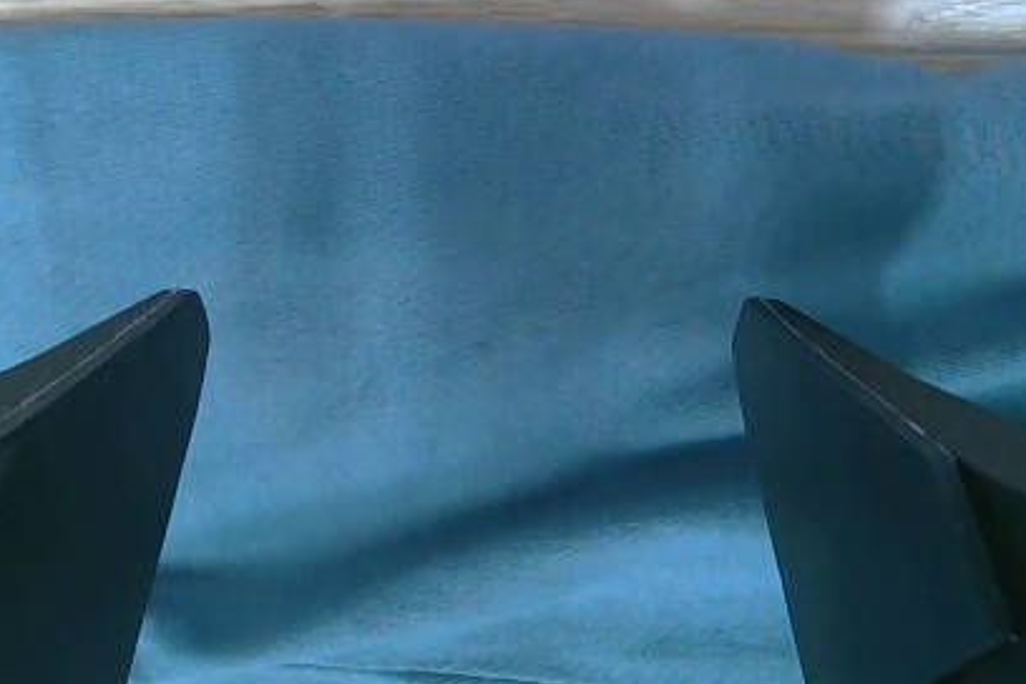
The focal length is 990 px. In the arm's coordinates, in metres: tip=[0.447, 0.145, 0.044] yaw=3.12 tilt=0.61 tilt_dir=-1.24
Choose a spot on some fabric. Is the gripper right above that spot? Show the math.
Fabric: pixel (468, 572)
Where the gripper would land: (498, 262)
Offset right in the picture: about -0.005 m
Offset up in the picture: about -0.063 m
Picture right, in the arm's axes = (cos(yaw), sin(yaw)) = (cos(3.12), sin(3.12)) = (-1.000, 0.022)
Picture up, in the arm's axes = (-sin(yaw), cos(yaw)) = (-0.022, -1.000)
Move = offset right * picture right + offset up * picture up = -0.005 * (-1.000, 0.022) + (-0.063) * (-0.022, -1.000) = (0.006, 0.063) m
Goal = tip + move = (0.447, 0.145) + (0.006, 0.063) = (0.453, 0.208) m
Distance to move = sqrt(0.006^2 + 0.063^2) = 0.063 m
Lined up (within 0.02 m)? 0.063 >= 0.02, so no
